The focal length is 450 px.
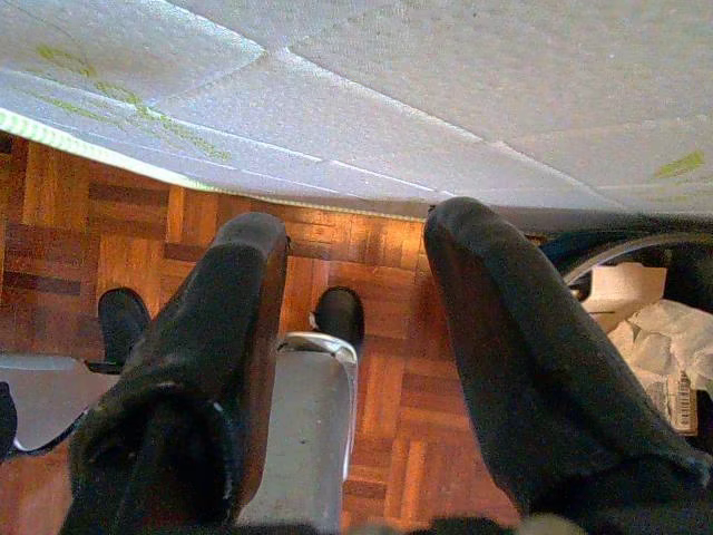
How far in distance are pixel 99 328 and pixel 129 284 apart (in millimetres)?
83

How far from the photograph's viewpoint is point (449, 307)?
0.323 ft

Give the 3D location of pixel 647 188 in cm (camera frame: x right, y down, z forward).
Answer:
(17.0, -4.4, 26.1)

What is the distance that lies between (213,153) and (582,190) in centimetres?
24.6

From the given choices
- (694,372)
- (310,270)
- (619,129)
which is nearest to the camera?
(619,129)

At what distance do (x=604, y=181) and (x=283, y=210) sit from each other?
0.472m

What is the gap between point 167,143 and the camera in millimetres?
299

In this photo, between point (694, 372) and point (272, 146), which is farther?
point (694, 372)

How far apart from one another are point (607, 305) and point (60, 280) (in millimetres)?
732

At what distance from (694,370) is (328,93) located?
0.478m

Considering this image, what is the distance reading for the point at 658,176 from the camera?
9.16 inches

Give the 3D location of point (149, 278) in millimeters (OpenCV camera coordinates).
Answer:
(-306, 21, 669)

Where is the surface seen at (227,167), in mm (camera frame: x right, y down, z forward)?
(-106, -79, 372)

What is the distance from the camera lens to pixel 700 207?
303mm

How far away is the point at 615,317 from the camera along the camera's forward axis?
0.464m

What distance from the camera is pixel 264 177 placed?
15.87 inches

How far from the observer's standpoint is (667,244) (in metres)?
0.351

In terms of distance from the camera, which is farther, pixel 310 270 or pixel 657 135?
pixel 310 270

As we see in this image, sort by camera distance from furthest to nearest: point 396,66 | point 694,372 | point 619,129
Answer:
point 694,372 > point 619,129 > point 396,66

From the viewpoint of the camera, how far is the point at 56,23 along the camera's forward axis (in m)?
0.138

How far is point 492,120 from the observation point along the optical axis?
0.570ft

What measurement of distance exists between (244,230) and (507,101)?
4.27 inches

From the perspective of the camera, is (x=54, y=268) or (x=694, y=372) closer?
(x=694, y=372)
